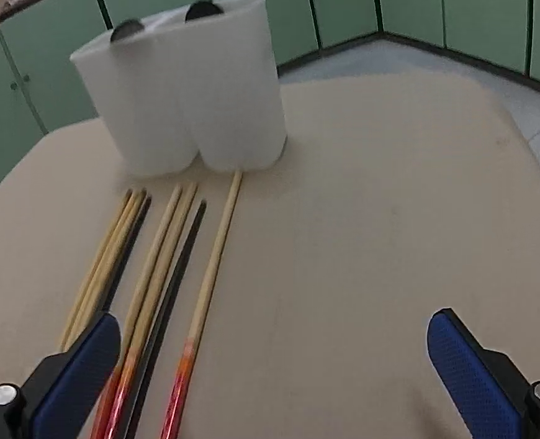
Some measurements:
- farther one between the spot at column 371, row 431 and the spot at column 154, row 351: the spot at column 154, row 351
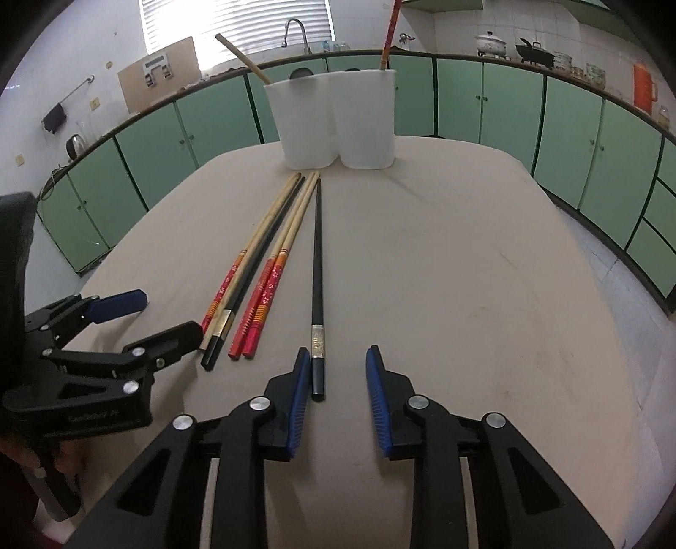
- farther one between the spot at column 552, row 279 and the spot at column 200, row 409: the spot at column 552, row 279
